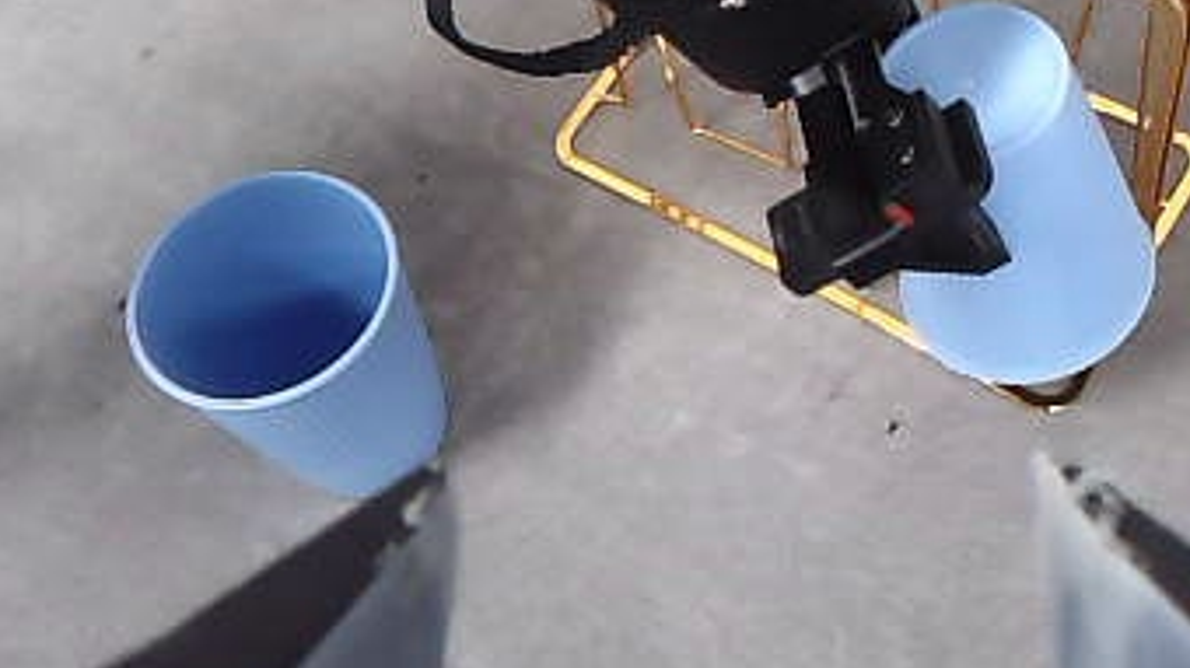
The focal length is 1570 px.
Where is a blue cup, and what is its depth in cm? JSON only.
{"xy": [274, 320], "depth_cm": 55.0}
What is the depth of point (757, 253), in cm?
59.3
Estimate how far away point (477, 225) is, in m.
0.613
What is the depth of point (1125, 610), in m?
0.111
